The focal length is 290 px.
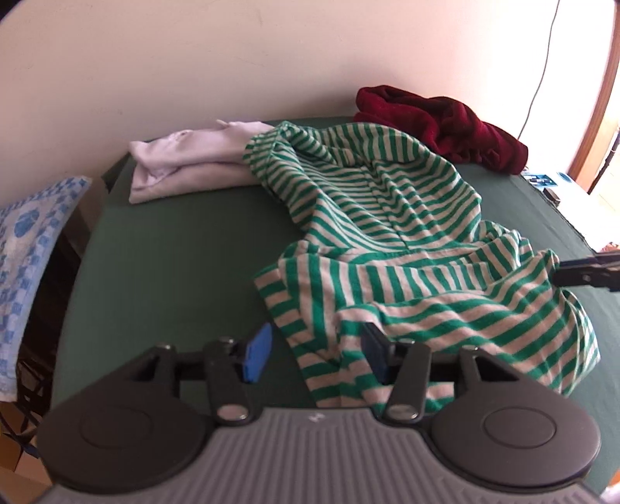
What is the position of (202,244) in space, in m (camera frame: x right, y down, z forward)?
(-0.129, -0.013, 0.296)

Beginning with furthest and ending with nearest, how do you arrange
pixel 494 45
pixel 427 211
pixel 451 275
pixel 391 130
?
pixel 494 45 → pixel 391 130 → pixel 427 211 → pixel 451 275

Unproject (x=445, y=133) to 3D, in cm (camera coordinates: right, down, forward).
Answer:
(23.9, -23.5, 48.1)

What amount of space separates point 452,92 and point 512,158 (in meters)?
0.297

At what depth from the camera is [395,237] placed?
32.3 centimetres

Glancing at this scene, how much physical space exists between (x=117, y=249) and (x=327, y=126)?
0.454 meters

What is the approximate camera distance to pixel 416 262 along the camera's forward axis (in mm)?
291

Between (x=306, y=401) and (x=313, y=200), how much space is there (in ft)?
0.614

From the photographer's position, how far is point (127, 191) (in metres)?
0.358

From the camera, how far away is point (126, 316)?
22.3 cm

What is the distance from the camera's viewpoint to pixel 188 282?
0.260m

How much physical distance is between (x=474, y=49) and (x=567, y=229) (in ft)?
1.701

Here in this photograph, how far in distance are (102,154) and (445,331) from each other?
2.247 ft

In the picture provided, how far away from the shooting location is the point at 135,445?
0.041 metres

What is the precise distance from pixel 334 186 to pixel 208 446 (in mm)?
374

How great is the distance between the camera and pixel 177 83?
43.6 cm

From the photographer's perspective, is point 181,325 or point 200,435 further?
point 181,325

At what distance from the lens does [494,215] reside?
0.384m

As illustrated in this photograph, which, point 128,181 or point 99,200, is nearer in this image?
point 128,181

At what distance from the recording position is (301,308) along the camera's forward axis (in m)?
0.224

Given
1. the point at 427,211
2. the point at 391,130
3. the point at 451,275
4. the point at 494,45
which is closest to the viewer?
the point at 451,275

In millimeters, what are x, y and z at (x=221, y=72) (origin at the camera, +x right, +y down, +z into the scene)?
(-193, -357, 455)
